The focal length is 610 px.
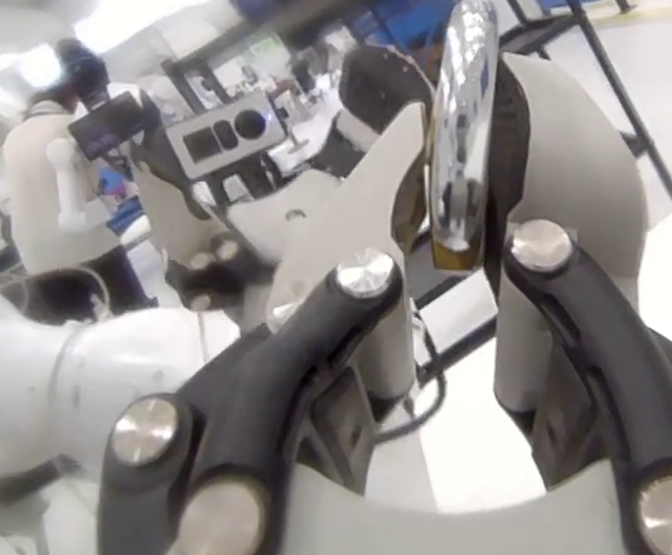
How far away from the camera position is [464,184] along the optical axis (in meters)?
0.105

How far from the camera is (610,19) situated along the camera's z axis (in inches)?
161.63

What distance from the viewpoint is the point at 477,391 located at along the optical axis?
24.39 inches

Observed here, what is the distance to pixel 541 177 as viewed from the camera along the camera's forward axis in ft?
0.332

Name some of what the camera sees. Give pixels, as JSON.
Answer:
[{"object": "chrome shackle", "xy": [462, 105]}]

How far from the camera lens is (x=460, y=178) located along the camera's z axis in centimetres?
10.5
